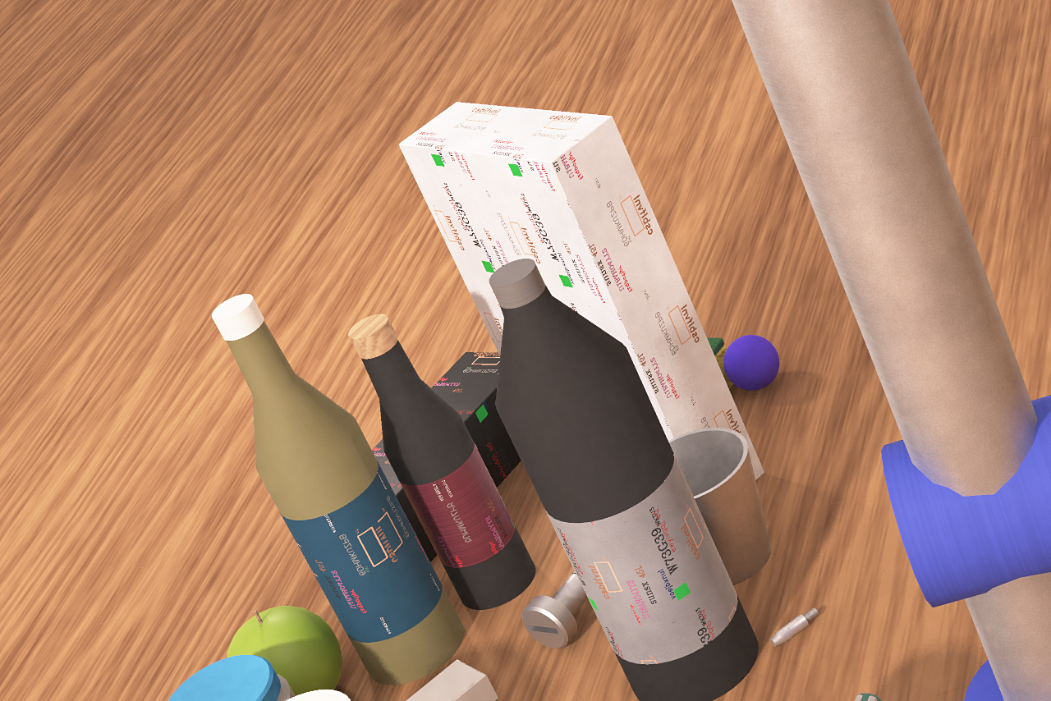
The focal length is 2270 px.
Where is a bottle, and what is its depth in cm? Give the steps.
Location: (443, 475)
Edges: (364, 318), (506, 601)
Size in the image = √((506 − 364)² + (601 − 318)²) = 317 px
Real size ≈ 23.6 cm
Depth = focal length × real size ÷ size in the image = 2270 × 23.6 ÷ 317 = 169.0 cm
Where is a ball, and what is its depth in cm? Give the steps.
Location: (751, 362)
Edges: (751, 335), (751, 390)
Size in the image = 390 − 335 = 55 px
Real size ≈ 4.2 cm
Depth = focal length × real size ÷ size in the image = 2270 × 4.2 ÷ 55 = 173.3 cm
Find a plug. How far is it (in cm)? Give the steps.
Location: (793, 627)
Edges: (772, 643), (817, 610)
Size in the image = √((817 − 772)² + (643 − 610)²) = 56 px
Real size ≈ 3.8 cm
Depth = focal length × real size ÷ size in the image = 2270 × 3.8 ÷ 56 = 154.0 cm
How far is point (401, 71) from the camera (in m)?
2.714
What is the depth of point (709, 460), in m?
1.576
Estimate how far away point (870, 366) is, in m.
1.718
